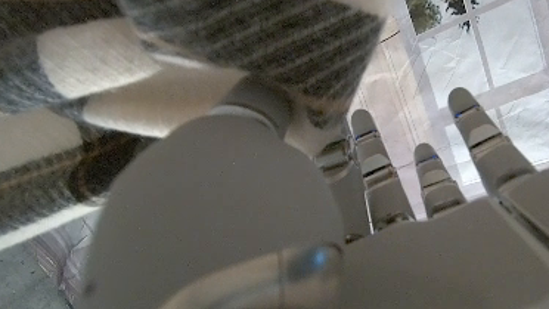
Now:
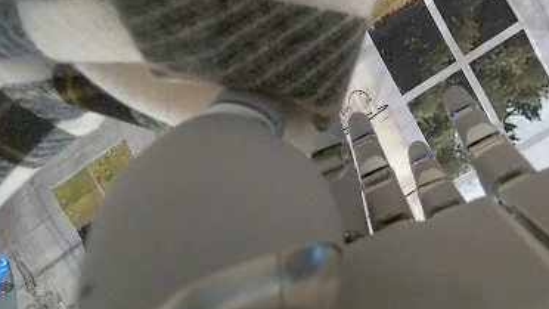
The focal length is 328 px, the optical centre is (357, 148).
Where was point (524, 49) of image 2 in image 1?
out of view
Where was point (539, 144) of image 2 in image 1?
[494, 10]
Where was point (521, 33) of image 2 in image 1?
out of view
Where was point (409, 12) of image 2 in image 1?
out of view
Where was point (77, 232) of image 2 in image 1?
hidden
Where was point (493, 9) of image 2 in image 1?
out of view
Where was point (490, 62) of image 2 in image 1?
out of view
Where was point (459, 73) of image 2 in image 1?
out of view
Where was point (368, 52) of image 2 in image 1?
out of view
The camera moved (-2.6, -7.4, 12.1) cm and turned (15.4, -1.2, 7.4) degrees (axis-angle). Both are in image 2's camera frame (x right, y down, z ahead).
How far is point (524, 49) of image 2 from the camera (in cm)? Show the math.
Match in image 1: out of view, so can't triangulate
Depth by eye ≈ 40.6 cm
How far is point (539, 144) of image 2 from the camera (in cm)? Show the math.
Match in image 1: (494, 10)
Lens distortion: small, but non-square pixels can throw off triangulation
Depth by eye ≈ 40.7 cm
